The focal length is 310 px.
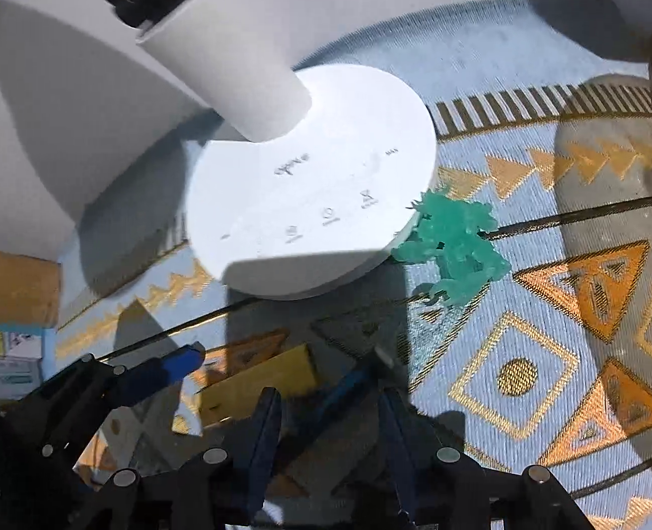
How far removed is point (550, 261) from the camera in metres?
0.115

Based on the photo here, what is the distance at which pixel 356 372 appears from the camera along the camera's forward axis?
0.447ft

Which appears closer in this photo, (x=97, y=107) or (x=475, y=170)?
(x=475, y=170)

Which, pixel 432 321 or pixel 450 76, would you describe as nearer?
pixel 432 321

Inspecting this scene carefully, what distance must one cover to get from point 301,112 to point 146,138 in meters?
0.167

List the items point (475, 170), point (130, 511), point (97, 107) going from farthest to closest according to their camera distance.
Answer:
point (97, 107) > point (475, 170) > point (130, 511)

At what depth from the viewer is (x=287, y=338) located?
0.509ft

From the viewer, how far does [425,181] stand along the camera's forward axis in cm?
13.1

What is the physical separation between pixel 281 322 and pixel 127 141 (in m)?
0.232

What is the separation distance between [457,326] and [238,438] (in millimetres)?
98

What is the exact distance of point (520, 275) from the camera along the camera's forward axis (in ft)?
0.391

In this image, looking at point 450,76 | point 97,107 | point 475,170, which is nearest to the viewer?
point 475,170

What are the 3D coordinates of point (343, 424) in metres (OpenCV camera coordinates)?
(0.008, 0.074, 0.131)

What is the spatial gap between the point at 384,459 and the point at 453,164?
148 mm

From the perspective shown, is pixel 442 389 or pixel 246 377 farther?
pixel 246 377

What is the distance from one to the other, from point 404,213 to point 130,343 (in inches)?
8.83

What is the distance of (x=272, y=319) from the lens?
16.2 centimetres

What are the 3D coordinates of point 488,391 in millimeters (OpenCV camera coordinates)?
(70, 51, 111)

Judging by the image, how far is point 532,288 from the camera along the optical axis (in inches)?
4.54

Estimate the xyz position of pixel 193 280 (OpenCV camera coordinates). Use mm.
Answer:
(-89, 8, 195)

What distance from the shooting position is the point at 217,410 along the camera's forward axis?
147 mm

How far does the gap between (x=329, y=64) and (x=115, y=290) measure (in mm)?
261

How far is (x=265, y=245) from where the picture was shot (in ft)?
0.512
